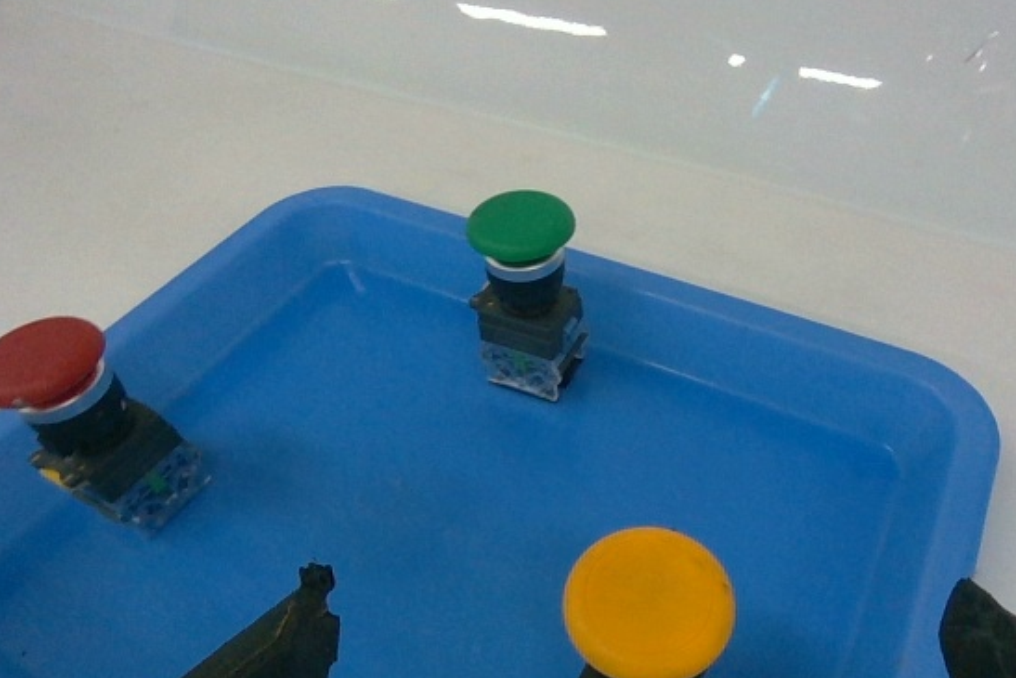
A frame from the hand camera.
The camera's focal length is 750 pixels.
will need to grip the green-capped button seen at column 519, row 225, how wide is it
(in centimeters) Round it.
4
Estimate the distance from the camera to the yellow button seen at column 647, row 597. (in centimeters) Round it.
16
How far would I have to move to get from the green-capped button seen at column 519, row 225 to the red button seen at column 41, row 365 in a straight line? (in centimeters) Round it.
15
